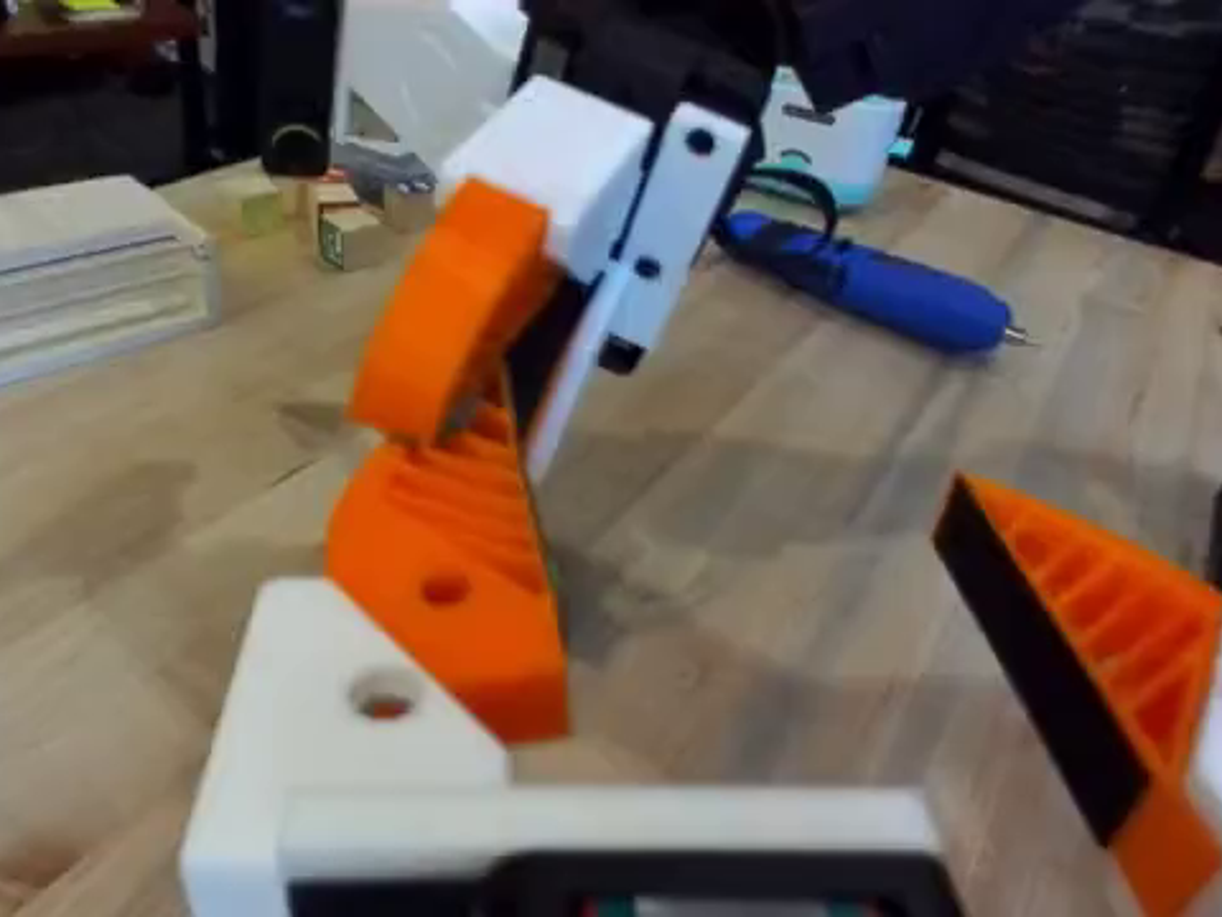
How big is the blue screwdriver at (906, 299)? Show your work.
True size ~ 22.0 cm
Edge pixels: (729, 240), (1033, 341)
Size in pixels = sqrt((1033 - 729)**2 + (341 - 240)**2) = 320 px
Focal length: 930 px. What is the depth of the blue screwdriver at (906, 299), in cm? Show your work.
Distance from the camera = focal length * true size / size in pixels = 930 * 22.0 / 320 = 63.9 cm
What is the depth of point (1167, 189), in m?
1.470
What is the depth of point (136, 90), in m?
3.372
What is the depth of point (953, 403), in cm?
56.0
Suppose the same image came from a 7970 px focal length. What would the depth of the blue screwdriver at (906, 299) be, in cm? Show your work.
Distance from the camera = focal length * true size / size in pixels = 7970 * 22.0 / 320 = 547.9 cm
